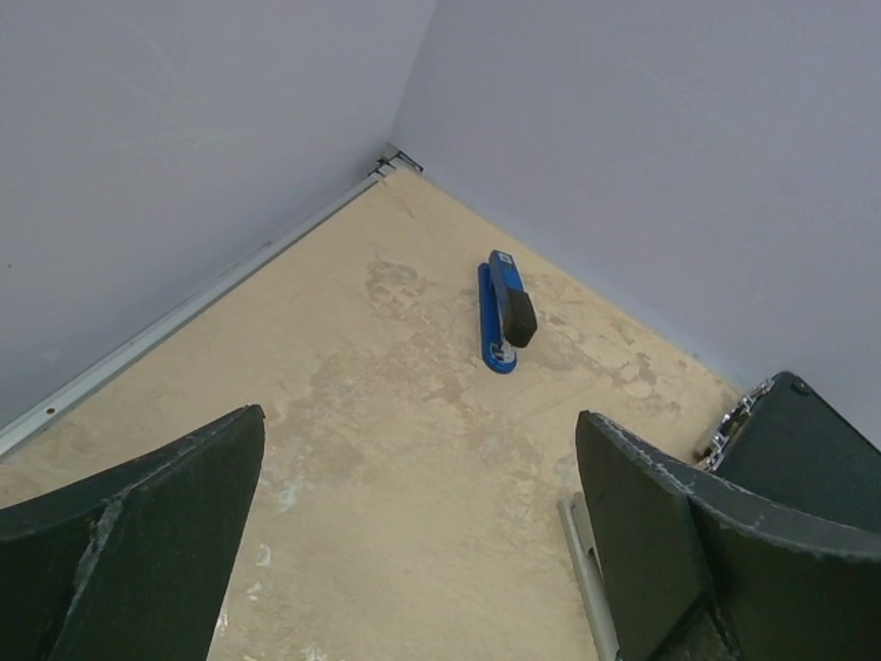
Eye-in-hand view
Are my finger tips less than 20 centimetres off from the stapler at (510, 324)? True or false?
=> false
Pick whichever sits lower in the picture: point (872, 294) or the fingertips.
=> the fingertips
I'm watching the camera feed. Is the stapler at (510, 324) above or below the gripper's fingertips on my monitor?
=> above
